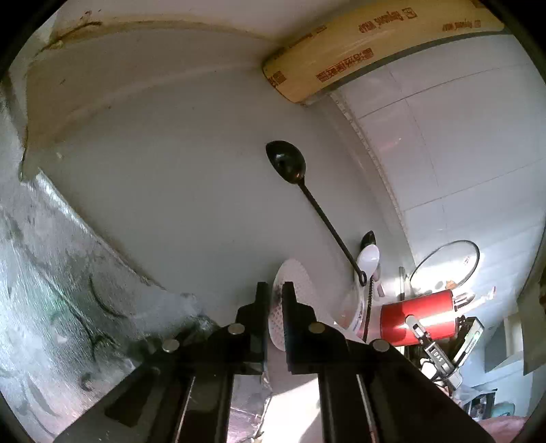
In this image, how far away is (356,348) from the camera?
64mm

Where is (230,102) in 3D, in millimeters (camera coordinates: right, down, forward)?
(-38, -117, 159)

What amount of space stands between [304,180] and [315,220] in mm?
45

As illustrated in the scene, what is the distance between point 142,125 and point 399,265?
693mm

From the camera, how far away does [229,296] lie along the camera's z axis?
4.22 inches

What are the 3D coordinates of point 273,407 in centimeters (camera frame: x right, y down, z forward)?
(0.1, 11.4, 10.2)

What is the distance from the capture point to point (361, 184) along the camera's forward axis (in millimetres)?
420

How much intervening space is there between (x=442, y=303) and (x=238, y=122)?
15.14 inches

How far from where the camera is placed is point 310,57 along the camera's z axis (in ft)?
0.638

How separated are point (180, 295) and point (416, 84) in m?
0.512

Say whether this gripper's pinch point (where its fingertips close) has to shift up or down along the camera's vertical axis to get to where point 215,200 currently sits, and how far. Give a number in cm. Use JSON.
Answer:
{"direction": "up", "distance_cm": 5.4}

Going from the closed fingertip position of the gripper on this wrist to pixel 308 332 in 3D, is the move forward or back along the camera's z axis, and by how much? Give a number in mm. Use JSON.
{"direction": "back", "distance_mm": 54}

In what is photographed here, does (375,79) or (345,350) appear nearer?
(345,350)

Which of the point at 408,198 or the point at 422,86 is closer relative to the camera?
the point at 422,86

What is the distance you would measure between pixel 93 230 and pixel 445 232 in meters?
0.752

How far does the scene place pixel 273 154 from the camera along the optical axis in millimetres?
178

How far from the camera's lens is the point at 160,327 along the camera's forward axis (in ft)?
0.250

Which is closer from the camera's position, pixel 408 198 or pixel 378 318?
pixel 378 318

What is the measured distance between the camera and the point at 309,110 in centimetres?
32.4

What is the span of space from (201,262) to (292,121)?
0.746 feet

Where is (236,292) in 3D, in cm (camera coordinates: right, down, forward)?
(-2.0, 3.3, 11.2)

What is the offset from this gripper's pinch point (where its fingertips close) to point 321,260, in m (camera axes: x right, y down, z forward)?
(0.046, -0.009, 0.063)

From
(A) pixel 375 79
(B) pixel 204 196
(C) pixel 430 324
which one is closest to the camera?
(B) pixel 204 196

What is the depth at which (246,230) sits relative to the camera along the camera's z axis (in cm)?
13.2

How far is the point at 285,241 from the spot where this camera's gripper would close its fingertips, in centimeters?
4.1

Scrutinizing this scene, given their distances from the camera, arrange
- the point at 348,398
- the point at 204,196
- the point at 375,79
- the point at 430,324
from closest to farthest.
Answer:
the point at 348,398
the point at 204,196
the point at 430,324
the point at 375,79

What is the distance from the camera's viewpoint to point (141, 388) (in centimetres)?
4.1
